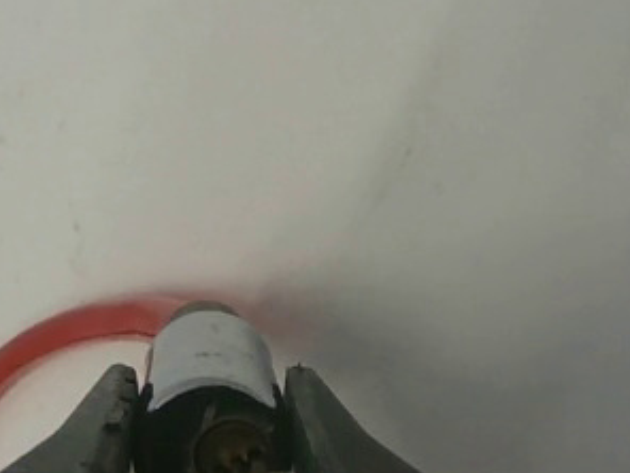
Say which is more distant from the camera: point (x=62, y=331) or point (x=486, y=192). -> Point (x=62, y=331) is more distant.
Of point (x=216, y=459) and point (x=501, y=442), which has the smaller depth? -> Point (x=216, y=459) sits closer.
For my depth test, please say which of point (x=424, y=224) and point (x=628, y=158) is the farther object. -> I'd go with point (x=424, y=224).
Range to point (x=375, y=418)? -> It's about 0.170 metres away.
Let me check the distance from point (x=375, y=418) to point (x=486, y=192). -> That's roughly 0.052 metres.
